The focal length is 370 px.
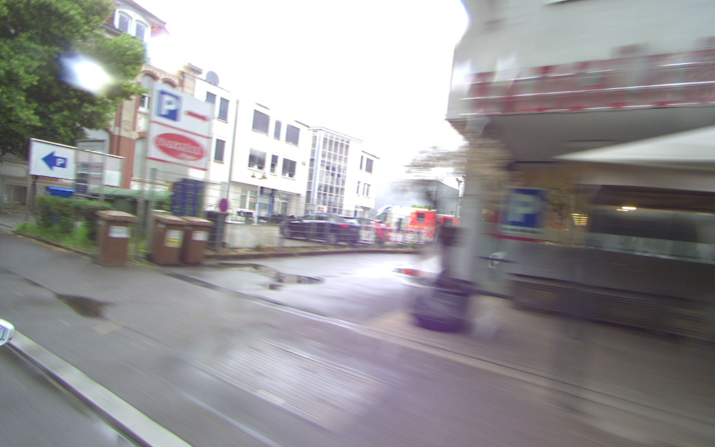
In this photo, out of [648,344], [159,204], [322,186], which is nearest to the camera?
[648,344]

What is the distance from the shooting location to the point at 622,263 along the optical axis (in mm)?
6900

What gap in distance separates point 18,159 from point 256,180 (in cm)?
1649

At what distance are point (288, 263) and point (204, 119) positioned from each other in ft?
14.4

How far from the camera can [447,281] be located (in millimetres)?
5333

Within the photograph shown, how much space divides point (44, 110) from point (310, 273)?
12.9 metres

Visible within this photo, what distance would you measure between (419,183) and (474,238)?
1778 mm

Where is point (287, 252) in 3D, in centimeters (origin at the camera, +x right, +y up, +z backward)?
(-244, -61, -1256)

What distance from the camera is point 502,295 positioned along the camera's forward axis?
827cm

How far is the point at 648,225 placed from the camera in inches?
285

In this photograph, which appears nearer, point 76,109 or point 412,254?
point 76,109

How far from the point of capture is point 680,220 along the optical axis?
698 centimetres

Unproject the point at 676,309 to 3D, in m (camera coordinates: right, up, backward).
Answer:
(5.12, -1.18, -5.92)

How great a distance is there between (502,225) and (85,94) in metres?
16.2

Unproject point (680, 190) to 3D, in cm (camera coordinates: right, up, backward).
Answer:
(250, 32, -285)

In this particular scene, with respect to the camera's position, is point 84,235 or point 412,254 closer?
point 84,235

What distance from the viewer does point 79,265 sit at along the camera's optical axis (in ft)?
24.0

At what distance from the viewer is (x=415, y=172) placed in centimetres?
478

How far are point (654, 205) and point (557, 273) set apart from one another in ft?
7.41

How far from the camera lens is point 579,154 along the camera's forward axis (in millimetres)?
2987

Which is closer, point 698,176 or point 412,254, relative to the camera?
point 698,176

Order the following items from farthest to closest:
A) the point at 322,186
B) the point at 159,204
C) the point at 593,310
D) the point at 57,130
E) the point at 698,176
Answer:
1. the point at 322,186
2. the point at 57,130
3. the point at 159,204
4. the point at 593,310
5. the point at 698,176

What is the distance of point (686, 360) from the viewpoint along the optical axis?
4926mm
